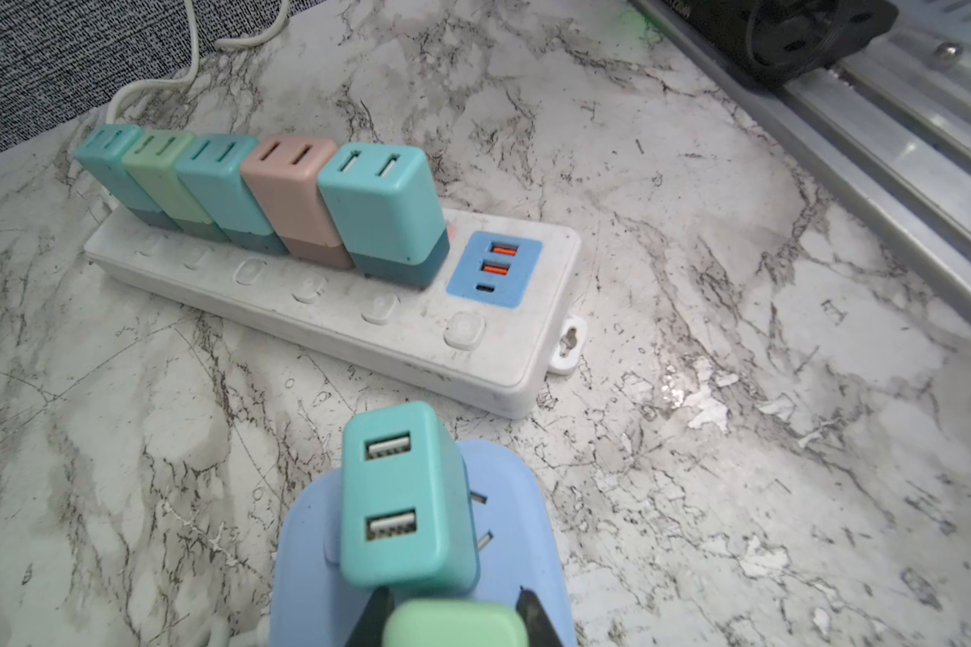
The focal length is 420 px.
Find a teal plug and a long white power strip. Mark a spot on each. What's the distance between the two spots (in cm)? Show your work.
Teal plug: pixel (377, 185), depth ~ 14.5 cm
Long white power strip: pixel (463, 347), depth ~ 16.0 cm
Offset in the image plane ~ 6.1 cm
Depth offset = 16.0 - 14.5 = 1.5 cm
Distance = sqrt(offset in the image plane**2 + depth offset**2) = sqrt(6.1**2 + 1.5**2) = 6.3 cm
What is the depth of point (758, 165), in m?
0.20
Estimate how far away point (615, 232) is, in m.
0.20
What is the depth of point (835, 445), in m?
0.15
